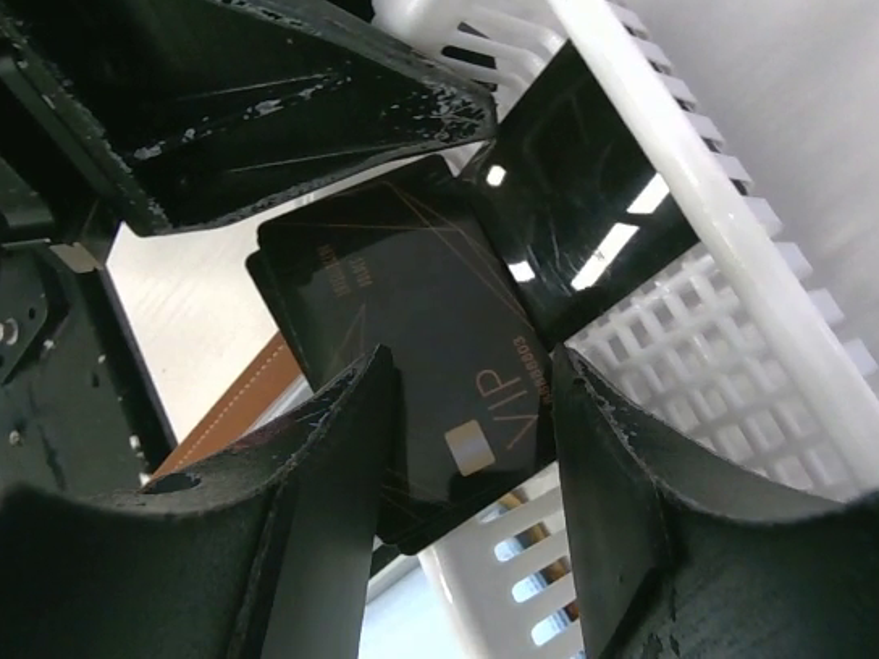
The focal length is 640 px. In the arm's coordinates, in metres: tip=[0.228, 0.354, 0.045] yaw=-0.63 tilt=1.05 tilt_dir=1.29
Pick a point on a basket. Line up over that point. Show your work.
Basket: at (619, 94)
Spot straight below the gripper: (472, 362)
Error right in the image ≈ 0.048 m
Error up in the image ≈ 0.044 m
Image right, in the arm's axes = (cos(yaw), sin(yaw)) = (cos(-0.63), sin(-0.63)) = (0.808, -0.589)
Image up, in the arm's axes = (-sin(yaw), cos(yaw)) = (0.589, 0.808)
Move = error right · image right + error up · image up = 0.048 · (0.808, -0.589) + 0.044 · (0.589, 0.808) = (0.065, 0.007) m
Target = tip + move = (0.228, 0.354) + (0.065, 0.007) = (0.293, 0.361) m
Length of the move = √(0.065² + 0.007²) = 0.065 m
Lined up before the move (within 0.02 m)? 0.065 ≥ 0.02, so no
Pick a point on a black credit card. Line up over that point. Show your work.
Black credit card: at (424, 320)
Spot straight below the gripper: (472, 362)
Error right in the image ≈ -0.006 m
Error up in the image ≈ 0.010 m
Image right, in the arm's axes = (cos(yaw), sin(yaw)) = (cos(-0.63), sin(-0.63)) = (0.808, -0.589)
Image up, in the arm's axes = (-sin(yaw), cos(yaw)) = (0.589, 0.808)
Move = error right · image right + error up · image up = -0.006 · (0.808, -0.589) + 0.010 · (0.589, 0.808) = (0.001, 0.012) m
Target = tip + move = (0.228, 0.354) + (0.001, 0.012) = (0.229, 0.366) m
Length of the move = √(0.001² + 0.012²) = 0.012 m
Lined up before the move (within 0.02 m)? 0.012 < 0.02, so yes
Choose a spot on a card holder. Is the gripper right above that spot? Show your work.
Card holder: at (238, 402)
Spot straight below the gripper: (472, 362)
Error right in the image ≈ -0.074 m
Error up in the image ≈ -0.013 m
Image right, in the arm's axes = (cos(yaw), sin(yaw)) = (cos(-0.63), sin(-0.63)) = (0.808, -0.589)
Image up, in the arm's axes = (-sin(yaw), cos(yaw)) = (0.589, 0.808)
Move = error right · image right + error up · image up = -0.074 · (0.808, -0.589) + (-0.013) · (0.589, 0.808) = (-0.067, 0.033) m
Target = tip + move = (0.228, 0.354) + (-0.067, 0.033) = (0.161, 0.387) m
Length of the move = √((-0.067)² + 0.033²) = 0.075 m
Lined up (within 0.02 m)? 0.075 ≥ 0.02, so no
